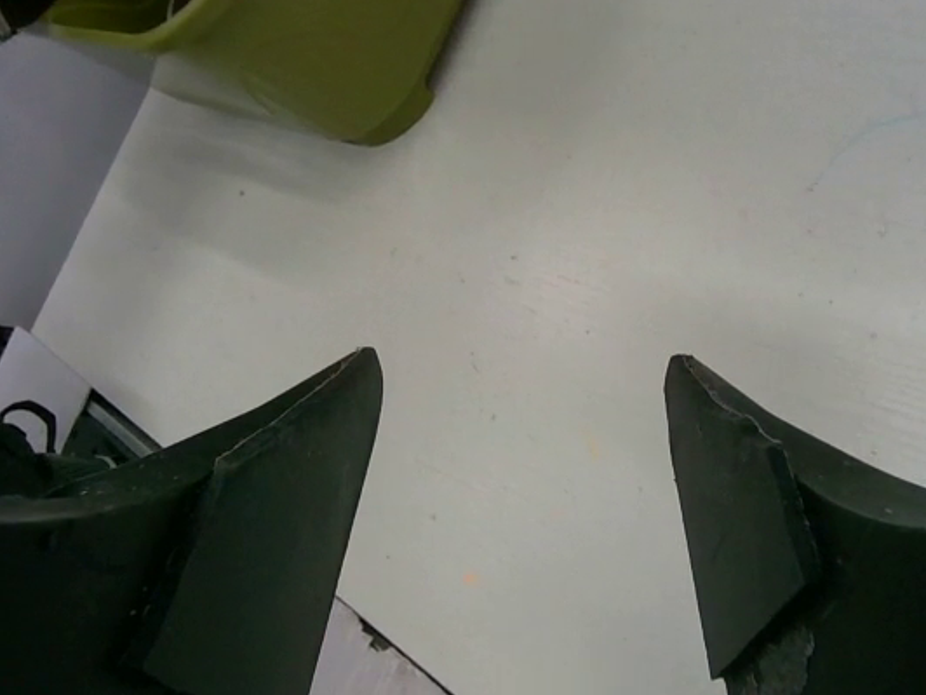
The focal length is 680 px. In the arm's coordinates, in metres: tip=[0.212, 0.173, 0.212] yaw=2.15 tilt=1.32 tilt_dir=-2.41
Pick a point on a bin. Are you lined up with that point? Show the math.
Bin: at (328, 11)
Going straight down, the gripper lands at: (754, 474)
Error right in the image ≈ -0.183 m
Error up in the image ≈ 0.252 m
Image right, in the arm's axes = (cos(yaw), sin(yaw)) = (cos(2.15), sin(2.15)) = (-0.547, 0.837)
Image up, in the arm's axes = (-sin(yaw), cos(yaw)) = (-0.837, -0.547)
Move = error right * image right + error up * image up = -0.183 * (-0.547, 0.837) + 0.252 * (-0.837, -0.547) = (-0.111, -0.291) m
Target = tip + move = (0.212, 0.173) + (-0.111, -0.291) = (0.101, -0.118) m
Distance to move = sqrt((-0.111)^2 + (-0.291)^2) = 0.311 m
Lined up (within 0.02 m)? 0.311 >= 0.02, so no
